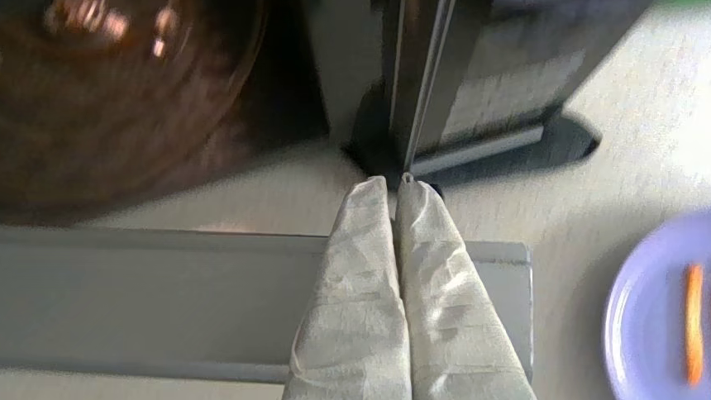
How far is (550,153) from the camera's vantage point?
1.283ft

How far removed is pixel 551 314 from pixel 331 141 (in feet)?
0.668

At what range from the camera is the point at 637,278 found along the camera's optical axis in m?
0.375

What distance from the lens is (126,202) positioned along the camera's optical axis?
0.395 m

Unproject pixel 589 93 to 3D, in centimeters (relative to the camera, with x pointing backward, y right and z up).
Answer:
(-41.5, 17.7, 8.0)

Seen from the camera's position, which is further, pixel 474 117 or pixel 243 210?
pixel 243 210

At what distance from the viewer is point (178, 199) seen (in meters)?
0.404

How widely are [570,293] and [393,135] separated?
0.173 m

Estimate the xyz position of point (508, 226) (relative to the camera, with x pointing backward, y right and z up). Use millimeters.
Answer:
(-397, 113, -20)

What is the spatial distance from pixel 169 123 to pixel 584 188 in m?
0.306

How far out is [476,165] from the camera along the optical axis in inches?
15.35

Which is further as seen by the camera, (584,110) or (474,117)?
(584,110)

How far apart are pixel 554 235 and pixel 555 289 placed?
0.039m

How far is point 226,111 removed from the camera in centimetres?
37.8

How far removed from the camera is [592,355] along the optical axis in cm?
37.9

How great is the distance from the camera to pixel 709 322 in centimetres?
38.0

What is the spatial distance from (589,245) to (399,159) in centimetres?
15.7

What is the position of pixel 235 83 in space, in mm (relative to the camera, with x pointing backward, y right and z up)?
(-372, -84, 80)

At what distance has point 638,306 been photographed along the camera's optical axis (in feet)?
1.243

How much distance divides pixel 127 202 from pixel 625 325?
37.0 cm
